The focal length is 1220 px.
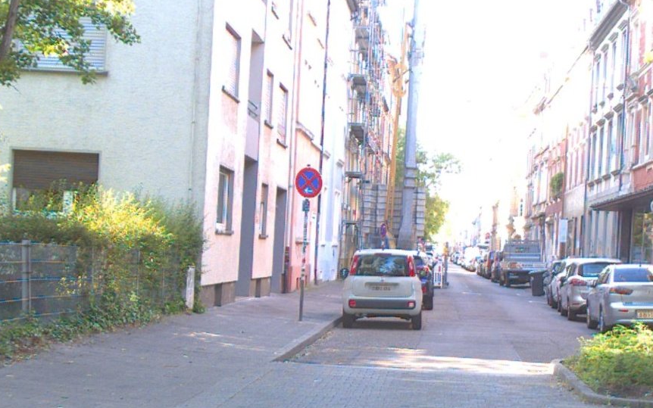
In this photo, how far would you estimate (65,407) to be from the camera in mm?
9807

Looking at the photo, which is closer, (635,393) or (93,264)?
(635,393)

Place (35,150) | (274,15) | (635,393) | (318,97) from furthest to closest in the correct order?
1. (318,97)
2. (274,15)
3. (35,150)
4. (635,393)

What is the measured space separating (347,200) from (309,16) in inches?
851

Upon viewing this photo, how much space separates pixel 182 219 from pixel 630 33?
106 feet

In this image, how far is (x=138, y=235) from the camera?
18.0 metres

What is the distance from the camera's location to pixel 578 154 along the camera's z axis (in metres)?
67.9

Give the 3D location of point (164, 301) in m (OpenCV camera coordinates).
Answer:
(-2.77, 1.59, 20.89)

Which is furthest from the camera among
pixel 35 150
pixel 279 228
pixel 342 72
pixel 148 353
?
pixel 342 72

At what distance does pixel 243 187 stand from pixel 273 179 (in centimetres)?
496

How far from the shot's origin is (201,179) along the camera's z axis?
23.5 metres

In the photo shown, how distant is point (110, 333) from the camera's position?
643 inches

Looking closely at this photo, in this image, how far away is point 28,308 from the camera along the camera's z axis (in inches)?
551

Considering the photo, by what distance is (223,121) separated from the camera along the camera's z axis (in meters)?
24.9

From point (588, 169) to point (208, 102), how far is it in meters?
42.0

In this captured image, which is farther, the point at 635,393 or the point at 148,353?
the point at 148,353

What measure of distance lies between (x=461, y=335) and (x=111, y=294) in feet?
25.2

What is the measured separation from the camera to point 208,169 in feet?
77.4

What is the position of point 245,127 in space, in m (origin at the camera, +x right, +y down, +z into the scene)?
(-1.83, -1.63, 27.72)

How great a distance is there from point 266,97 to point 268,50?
113 cm

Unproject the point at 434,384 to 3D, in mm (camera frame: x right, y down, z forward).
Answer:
(1150, 1835, 12928)

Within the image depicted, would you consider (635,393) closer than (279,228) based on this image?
Yes

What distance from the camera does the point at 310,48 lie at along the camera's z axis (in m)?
38.9
